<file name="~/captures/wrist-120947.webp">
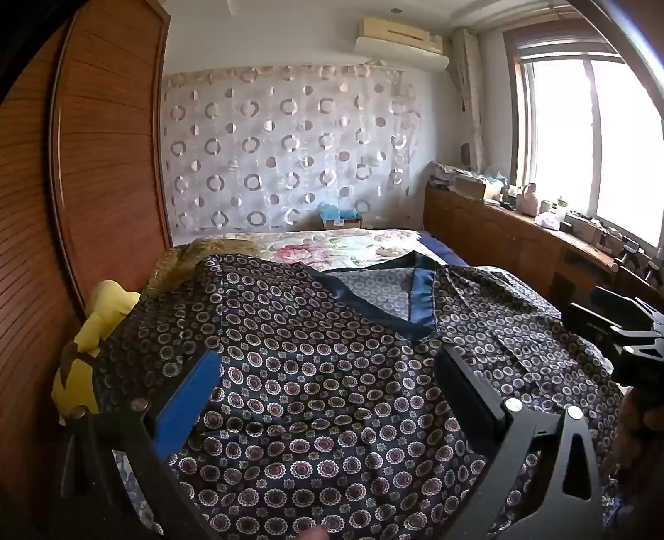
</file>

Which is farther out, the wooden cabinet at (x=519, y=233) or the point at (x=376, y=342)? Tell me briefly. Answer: The more distant is the wooden cabinet at (x=519, y=233).
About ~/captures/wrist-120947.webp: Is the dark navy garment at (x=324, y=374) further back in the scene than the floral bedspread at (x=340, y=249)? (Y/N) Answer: N
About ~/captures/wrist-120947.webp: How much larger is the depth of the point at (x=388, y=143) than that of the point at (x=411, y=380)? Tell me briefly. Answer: That's about 169 cm.
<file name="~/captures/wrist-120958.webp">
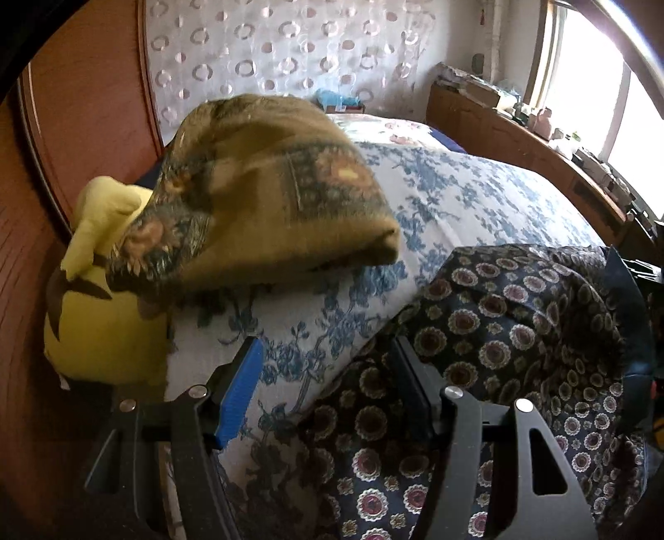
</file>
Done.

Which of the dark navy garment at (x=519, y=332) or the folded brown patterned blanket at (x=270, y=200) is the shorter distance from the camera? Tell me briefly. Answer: The dark navy garment is closer to the camera.
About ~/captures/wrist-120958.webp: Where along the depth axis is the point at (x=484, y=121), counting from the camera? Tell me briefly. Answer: About 128 cm from the camera.
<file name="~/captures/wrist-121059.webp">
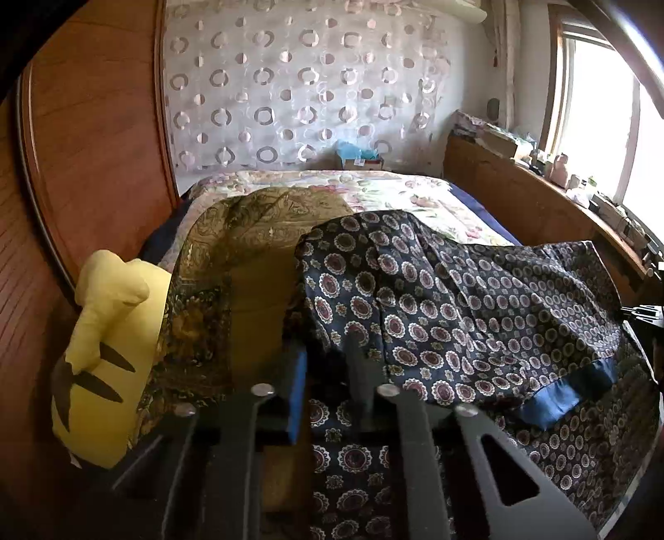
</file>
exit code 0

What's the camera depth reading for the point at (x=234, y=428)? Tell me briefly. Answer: Roughly 6 cm from the viewpoint.
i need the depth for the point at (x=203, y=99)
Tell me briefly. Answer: That's 135 cm.
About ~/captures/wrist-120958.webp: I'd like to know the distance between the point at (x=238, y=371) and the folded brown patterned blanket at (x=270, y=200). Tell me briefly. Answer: Roughly 10 cm.
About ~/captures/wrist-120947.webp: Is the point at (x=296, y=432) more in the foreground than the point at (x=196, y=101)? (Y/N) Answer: Y
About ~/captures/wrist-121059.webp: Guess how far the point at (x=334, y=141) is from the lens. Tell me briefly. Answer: It's roughly 175 cm from the lens.
